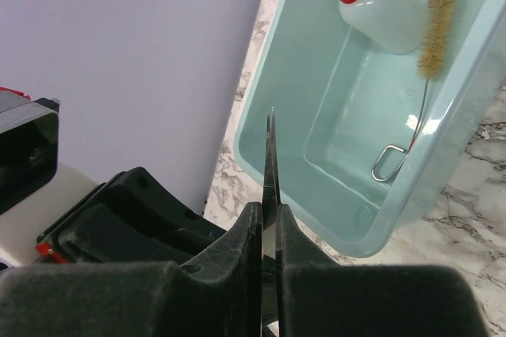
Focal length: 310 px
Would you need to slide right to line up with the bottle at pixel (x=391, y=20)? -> Yes.
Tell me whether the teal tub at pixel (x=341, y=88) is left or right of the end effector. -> I'd say right.
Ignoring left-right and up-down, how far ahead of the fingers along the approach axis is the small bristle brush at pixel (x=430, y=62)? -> The small bristle brush at pixel (x=430, y=62) is 0.213 m ahead.
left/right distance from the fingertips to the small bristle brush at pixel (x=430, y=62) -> For the small bristle brush at pixel (x=430, y=62): 0.164 m to the right.
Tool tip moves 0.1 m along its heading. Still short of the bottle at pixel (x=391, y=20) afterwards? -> Yes.
